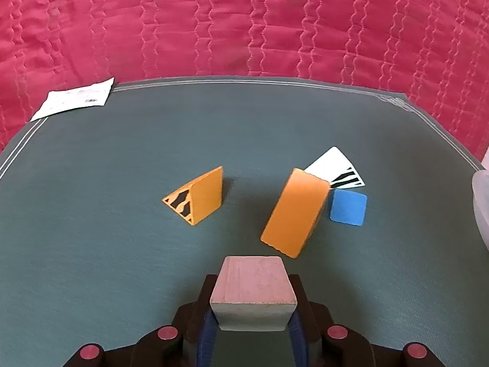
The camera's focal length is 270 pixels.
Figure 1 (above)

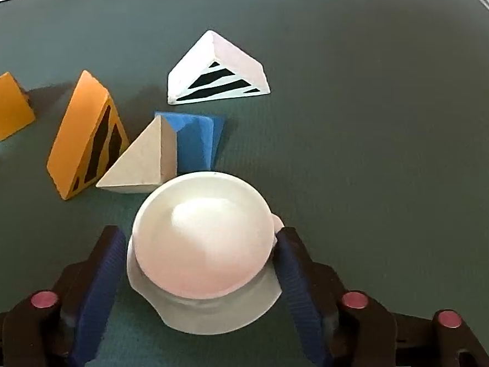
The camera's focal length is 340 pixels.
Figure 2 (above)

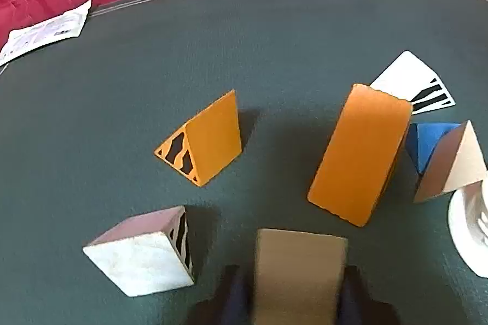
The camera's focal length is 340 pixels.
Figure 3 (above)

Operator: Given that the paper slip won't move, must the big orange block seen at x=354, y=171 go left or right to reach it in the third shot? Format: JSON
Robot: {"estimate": "left"}
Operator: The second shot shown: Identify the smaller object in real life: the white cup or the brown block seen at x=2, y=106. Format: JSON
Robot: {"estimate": "brown block"}
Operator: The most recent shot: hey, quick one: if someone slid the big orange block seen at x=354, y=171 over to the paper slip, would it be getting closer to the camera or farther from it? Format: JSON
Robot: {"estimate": "farther"}
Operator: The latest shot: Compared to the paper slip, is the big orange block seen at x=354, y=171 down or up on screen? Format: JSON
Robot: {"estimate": "down"}
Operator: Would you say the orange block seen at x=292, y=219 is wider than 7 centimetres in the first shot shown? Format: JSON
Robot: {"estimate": false}
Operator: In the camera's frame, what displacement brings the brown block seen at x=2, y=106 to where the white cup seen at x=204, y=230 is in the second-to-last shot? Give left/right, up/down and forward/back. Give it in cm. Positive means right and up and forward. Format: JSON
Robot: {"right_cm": 12.1, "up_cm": -5.4, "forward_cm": -6.2}
